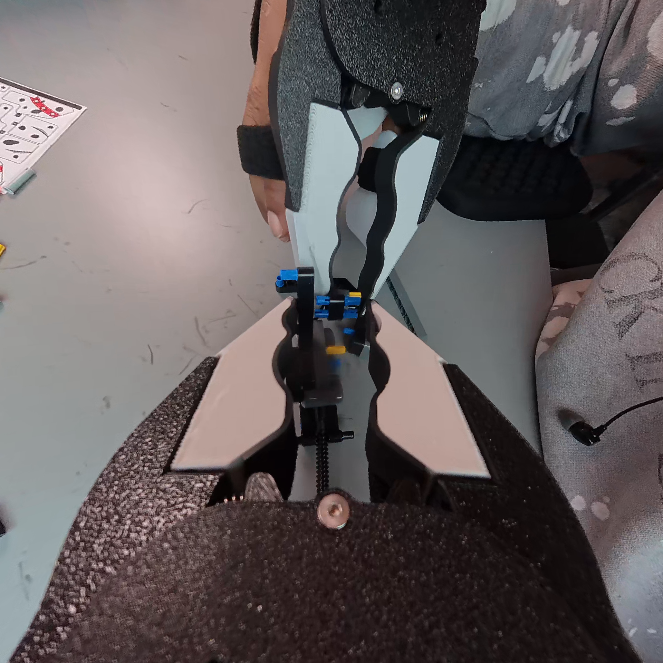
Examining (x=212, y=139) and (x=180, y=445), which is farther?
(x=212, y=139)

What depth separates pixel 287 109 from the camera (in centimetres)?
10.5

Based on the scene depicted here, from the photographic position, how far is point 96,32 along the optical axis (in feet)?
0.91

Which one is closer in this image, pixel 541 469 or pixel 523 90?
pixel 541 469

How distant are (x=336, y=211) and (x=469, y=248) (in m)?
0.18

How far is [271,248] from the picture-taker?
22.5 cm

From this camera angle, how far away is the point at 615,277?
18.4 centimetres

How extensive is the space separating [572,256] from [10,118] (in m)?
0.60

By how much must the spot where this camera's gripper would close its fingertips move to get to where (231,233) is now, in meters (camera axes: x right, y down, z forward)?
(-0.081, -0.065, 0.071)

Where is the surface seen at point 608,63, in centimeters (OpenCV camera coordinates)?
(22.5, -21.8, 22.6)

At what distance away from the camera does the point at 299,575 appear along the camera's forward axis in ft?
0.14

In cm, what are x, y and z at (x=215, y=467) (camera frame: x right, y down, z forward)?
(-2.6, 3.1, 6.3)

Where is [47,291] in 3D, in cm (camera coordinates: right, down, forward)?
(-19.0, -2.7, 18.6)

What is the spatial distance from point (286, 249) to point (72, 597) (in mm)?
213

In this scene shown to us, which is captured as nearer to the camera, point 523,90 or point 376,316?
point 376,316

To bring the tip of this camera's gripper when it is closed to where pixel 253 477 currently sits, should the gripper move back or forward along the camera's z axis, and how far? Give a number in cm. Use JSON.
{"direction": "back", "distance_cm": 9.3}

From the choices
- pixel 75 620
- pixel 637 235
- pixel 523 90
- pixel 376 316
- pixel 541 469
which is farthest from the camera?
pixel 523 90

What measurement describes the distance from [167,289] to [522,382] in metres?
0.28

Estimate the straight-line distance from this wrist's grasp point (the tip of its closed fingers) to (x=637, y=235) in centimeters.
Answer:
20.7

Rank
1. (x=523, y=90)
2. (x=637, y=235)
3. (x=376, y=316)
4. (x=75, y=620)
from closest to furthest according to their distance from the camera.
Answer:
(x=75, y=620)
(x=376, y=316)
(x=637, y=235)
(x=523, y=90)

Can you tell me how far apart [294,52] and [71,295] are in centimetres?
20.0

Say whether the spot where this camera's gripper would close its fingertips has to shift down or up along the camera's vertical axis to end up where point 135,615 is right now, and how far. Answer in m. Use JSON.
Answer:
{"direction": "down", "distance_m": 0.055}

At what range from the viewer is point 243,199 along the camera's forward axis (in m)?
0.24

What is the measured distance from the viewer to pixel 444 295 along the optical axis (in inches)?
9.23

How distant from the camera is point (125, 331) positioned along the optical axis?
18.6 centimetres

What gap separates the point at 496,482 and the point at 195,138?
32.3 centimetres

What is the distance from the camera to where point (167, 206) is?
0.733 ft
